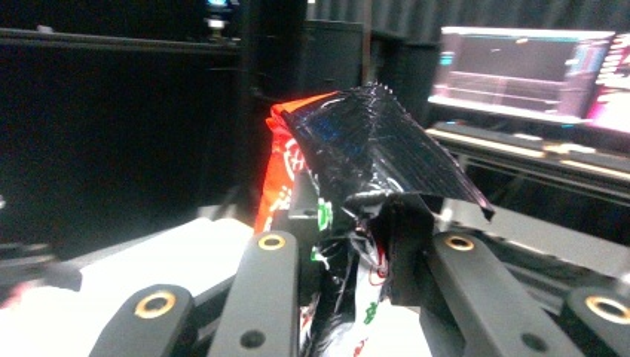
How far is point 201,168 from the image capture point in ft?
5.02

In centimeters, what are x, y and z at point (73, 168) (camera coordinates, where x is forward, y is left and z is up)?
(111.9, 84.1, 3.2)

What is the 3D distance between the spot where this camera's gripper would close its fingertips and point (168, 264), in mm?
603

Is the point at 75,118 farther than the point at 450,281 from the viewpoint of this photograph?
Yes

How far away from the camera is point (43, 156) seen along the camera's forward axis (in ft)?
3.42

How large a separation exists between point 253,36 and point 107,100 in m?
0.64

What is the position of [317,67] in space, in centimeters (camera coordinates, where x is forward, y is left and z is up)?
(157.4, -1.4, 53.8)

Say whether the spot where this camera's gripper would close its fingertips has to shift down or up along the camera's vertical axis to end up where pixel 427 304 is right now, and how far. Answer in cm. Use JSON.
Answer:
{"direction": "down", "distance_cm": 2.4}

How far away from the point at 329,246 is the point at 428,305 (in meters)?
0.03

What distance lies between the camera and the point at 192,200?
1.55 m

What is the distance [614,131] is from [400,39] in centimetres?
100.5

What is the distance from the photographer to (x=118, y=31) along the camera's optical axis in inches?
45.21

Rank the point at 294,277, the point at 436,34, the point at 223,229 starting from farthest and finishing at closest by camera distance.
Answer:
1. the point at 436,34
2. the point at 223,229
3. the point at 294,277

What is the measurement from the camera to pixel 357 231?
7.8 cm

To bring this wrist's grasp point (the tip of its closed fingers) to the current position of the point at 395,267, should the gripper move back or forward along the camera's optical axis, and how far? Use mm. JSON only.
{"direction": "back", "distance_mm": 31}

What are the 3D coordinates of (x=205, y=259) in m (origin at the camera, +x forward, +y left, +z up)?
(0.642, 0.216, -0.162)

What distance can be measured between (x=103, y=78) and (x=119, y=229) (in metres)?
0.60

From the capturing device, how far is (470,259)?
0.07 metres

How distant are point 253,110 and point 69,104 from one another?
2.397ft

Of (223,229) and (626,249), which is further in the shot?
(626,249)

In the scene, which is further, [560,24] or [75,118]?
[560,24]

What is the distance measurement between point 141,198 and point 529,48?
176.6cm

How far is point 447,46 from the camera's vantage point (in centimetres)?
156.2

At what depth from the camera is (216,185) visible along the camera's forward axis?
163.6 cm

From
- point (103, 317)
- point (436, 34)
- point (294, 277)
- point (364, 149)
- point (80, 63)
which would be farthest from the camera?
point (436, 34)

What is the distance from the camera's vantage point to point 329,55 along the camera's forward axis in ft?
4.98

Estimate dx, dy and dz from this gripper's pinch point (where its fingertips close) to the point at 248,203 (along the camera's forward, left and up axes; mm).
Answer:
(1654, 366, -129)
